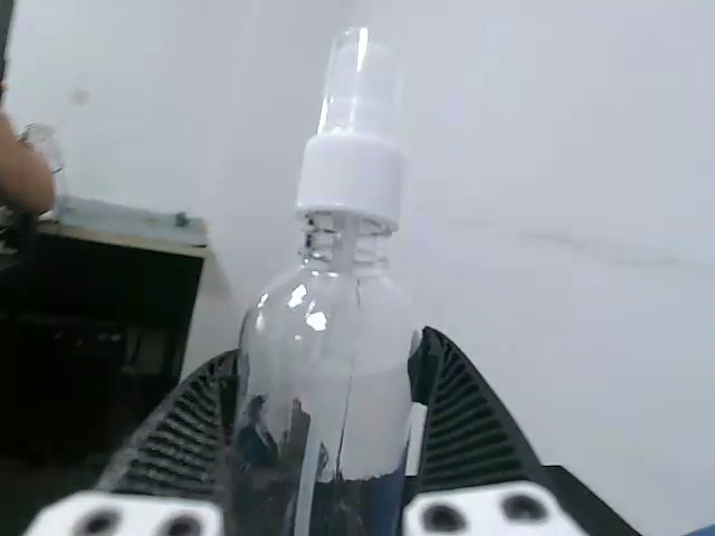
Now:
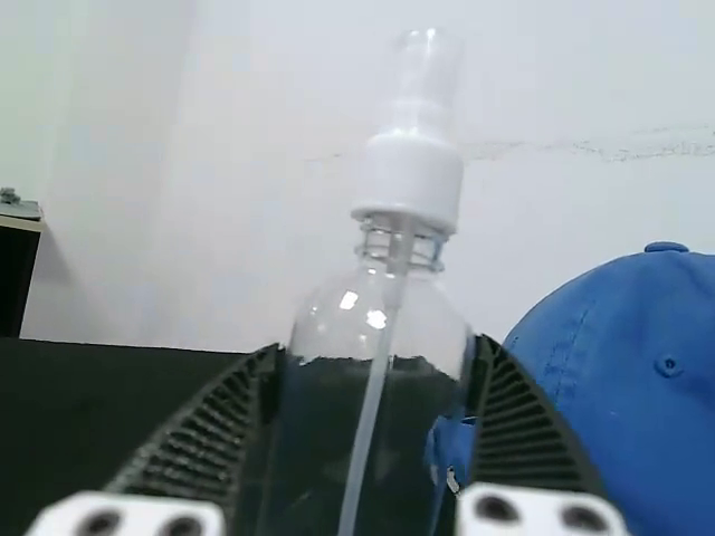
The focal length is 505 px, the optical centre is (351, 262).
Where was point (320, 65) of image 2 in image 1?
[470, 125]
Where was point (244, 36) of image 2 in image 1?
[396, 86]
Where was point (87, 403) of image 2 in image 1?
out of view
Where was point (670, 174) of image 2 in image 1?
out of view
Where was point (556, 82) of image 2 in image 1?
out of view
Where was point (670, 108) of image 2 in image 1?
out of view
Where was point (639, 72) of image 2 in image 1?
out of view
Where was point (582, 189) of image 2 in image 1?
out of view
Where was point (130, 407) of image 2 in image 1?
out of view
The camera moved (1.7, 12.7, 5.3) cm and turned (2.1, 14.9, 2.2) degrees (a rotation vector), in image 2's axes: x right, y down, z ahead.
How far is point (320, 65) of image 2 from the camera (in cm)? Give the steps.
Same point in image 1: (470, 125)
Lens distortion: small
With the camera's turn undone = (470, 125) rotated by (-2.1, -14.9, -2.2) degrees = (331, 146)
Shift in y = 146 - 65 = 81 px
Pixels from centre = 146 - 262 = -116 px
Depth = (focal length * move down - pixels from centre * move ahead) / shift = (505 * 12.7 - (-116) * 5.3) / 81 = (6413.5 - (-614.8)) / 81 = 7028.3 / 81 = 86.8 cm
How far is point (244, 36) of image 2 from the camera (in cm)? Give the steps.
Same point in image 1: (396, 86)
Lens distortion: small
With the camera's turn undone = (396, 86) rotated by (-2.1, -14.9, -2.2) degrees = (257, 105)
Shift in y = 105 - 36 = 69 px
Pixels from centre = 105 - 262 = -157 px
Depth = (focal length * move down - pixels from centre * move ahead) / shift = (505 * 12.7 - (-157) * 5.3) / 69 = (6413.5 - (-832.1)) / 69 = 7245.6 / 69 = 105.0 cm
